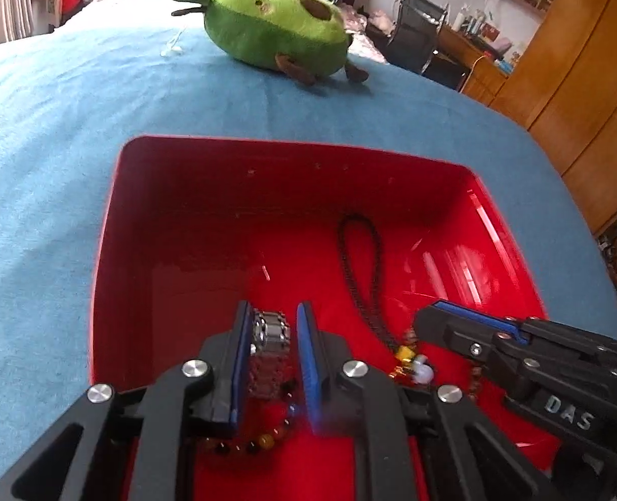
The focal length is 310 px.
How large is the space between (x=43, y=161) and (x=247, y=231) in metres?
0.18

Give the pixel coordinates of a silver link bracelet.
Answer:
(271,331)

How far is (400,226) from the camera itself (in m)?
0.25

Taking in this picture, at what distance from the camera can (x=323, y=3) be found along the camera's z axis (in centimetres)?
29.4

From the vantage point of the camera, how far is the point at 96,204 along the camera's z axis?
174 millimetres

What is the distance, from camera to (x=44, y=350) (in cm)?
11.9

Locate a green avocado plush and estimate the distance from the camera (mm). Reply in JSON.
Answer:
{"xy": [278, 30], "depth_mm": 274}

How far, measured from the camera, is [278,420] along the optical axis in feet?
0.49

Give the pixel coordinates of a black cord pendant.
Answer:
(357, 268)

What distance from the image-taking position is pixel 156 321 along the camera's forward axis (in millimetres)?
155

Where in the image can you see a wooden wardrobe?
(587, 71)

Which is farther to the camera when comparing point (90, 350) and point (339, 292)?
point (339, 292)

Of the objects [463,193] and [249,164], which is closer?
[249,164]

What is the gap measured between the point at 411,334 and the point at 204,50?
1.261 feet

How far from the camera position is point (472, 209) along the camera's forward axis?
0.23m

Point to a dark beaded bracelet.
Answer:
[258, 445]

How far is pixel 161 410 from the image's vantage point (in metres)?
0.06

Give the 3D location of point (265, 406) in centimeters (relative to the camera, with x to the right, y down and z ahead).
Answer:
(-2.1, 8.4, 15.1)

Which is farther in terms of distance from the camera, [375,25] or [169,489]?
[375,25]

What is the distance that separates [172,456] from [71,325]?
0.14 meters

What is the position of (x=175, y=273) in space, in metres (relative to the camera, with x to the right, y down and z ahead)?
(-0.079, 0.014, 0.173)

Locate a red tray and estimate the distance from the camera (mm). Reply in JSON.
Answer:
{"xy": [288, 147], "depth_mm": 168}

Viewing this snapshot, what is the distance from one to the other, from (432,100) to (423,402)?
0.50m
